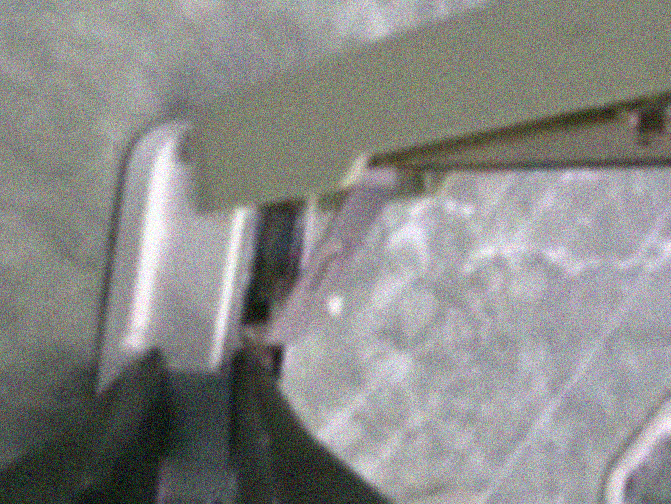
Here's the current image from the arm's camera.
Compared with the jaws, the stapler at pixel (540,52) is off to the right.
